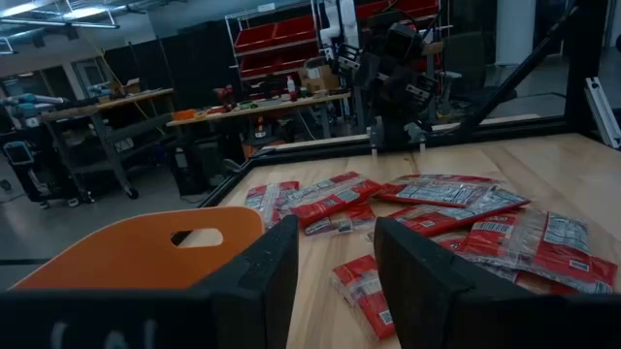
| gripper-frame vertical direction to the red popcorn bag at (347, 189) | down |
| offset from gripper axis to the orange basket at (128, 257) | 203 mm left, 134 mm down |
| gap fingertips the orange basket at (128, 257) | 302 mm |
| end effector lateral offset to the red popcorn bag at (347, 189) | 47 mm right |
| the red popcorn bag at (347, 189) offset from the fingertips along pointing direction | 388 mm |
